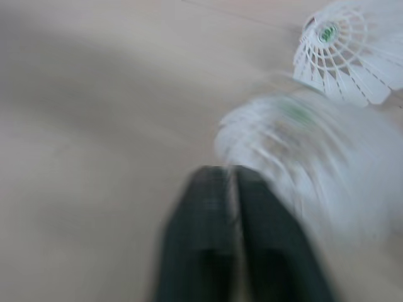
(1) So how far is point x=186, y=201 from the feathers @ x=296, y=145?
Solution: about 2.8 inches
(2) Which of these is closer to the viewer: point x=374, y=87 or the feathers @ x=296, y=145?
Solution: the feathers @ x=296, y=145
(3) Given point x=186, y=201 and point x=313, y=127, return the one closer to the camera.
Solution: point x=186, y=201
